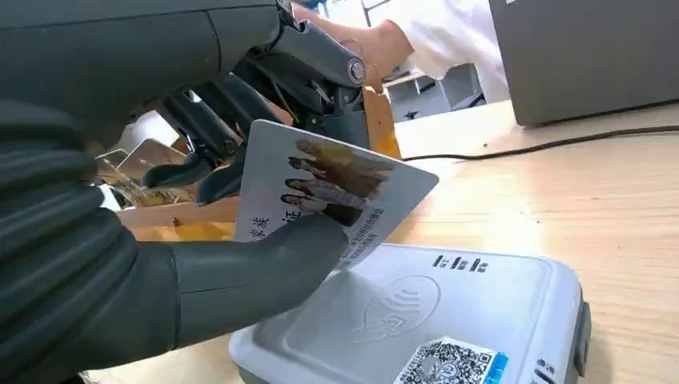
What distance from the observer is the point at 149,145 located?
16.8 centimetres

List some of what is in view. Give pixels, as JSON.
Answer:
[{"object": "grey card reader", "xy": [424, 321]}]

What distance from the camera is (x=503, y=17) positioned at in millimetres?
302
